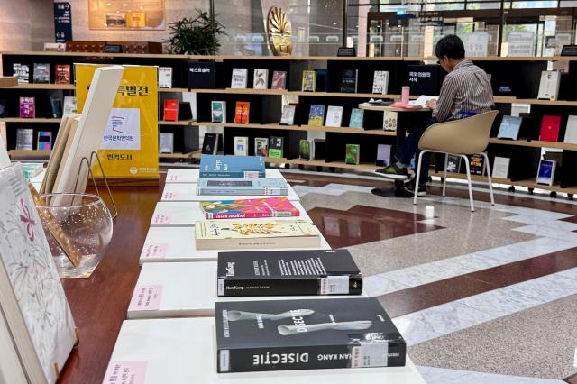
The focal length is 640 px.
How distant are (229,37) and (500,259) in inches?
260

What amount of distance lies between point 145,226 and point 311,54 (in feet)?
23.0

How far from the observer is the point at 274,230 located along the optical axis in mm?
1522

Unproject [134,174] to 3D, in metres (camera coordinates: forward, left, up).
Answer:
(2.26, 0.54, 0.06)

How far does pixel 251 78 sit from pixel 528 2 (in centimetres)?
357

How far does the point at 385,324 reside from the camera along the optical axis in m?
0.99

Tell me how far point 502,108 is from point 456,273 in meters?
3.26

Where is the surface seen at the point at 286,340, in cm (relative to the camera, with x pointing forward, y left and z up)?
(93, 0, -22)

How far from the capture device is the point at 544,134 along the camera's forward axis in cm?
605

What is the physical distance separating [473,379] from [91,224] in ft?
5.92

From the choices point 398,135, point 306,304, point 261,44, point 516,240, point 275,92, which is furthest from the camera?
point 261,44

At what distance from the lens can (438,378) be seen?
251 centimetres

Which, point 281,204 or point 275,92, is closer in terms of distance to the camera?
point 281,204

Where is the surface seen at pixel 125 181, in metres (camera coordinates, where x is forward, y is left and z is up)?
(2.25, 0.57, 0.04)

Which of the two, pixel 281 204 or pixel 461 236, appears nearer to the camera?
pixel 281 204

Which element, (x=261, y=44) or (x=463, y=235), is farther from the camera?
(x=261, y=44)

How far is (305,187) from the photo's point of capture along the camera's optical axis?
6.40 meters

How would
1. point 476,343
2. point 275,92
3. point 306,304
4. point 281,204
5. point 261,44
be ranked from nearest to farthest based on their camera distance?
1. point 306,304
2. point 281,204
3. point 476,343
4. point 275,92
5. point 261,44

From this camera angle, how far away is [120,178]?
7.35 ft

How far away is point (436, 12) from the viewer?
8.27 m

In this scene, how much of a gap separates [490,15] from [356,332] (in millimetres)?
7805

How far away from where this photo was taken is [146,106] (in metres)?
2.23

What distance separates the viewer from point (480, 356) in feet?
8.87
